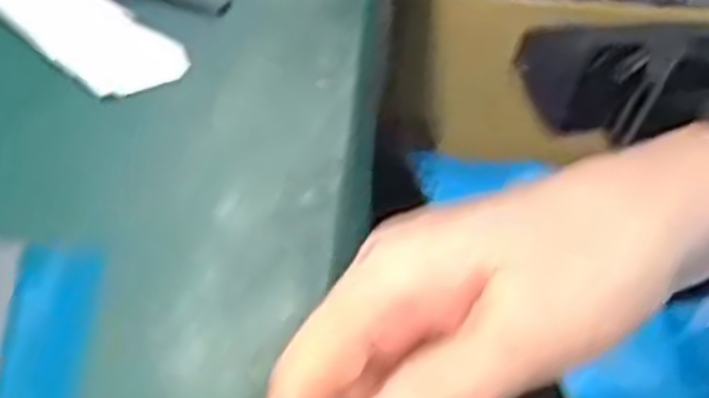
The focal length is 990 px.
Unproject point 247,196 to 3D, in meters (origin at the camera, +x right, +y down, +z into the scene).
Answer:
(-0.036, -0.001, 0.333)

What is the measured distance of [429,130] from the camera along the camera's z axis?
656 mm

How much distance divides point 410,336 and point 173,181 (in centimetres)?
11.8

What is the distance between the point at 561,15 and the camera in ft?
1.90

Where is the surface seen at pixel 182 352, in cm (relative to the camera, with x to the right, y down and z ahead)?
(-5.4, 4.8, 31.9)

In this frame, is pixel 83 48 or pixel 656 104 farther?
pixel 83 48

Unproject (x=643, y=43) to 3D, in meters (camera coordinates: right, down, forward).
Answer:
(0.089, -0.048, 0.303)

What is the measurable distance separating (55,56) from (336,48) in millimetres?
99

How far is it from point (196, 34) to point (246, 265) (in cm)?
8.8

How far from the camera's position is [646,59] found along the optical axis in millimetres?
297

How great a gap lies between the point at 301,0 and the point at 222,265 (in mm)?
105

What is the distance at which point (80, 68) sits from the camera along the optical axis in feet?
1.13

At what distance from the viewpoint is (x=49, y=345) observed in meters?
0.32

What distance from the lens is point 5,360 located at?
0.31 meters

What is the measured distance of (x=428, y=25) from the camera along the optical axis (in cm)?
61.9

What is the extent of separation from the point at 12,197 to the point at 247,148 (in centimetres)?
7.9

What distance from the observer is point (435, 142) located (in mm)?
659

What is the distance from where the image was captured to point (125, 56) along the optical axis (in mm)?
346

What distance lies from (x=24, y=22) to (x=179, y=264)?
0.340 feet

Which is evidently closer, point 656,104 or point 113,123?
point 656,104
